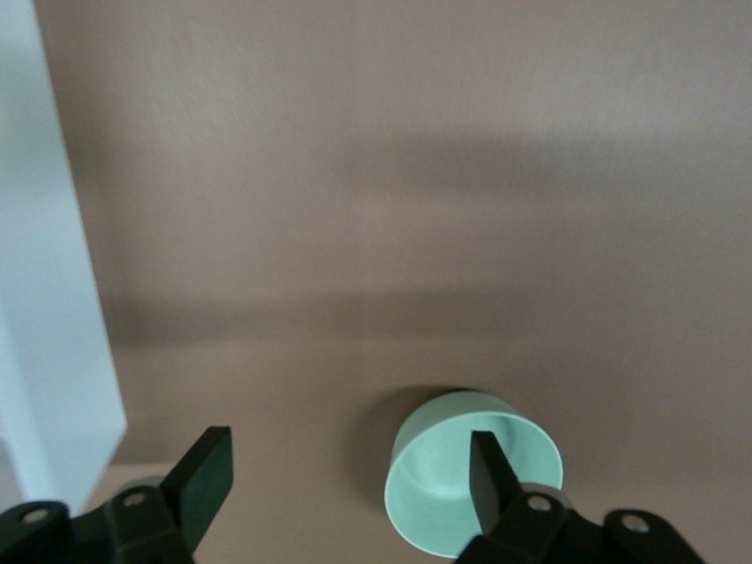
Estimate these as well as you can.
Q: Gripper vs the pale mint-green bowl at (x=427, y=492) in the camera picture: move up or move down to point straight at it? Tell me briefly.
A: Down.
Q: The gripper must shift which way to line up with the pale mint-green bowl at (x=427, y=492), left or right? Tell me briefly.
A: My answer: right.
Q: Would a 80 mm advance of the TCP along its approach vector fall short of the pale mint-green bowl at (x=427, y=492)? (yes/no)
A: yes
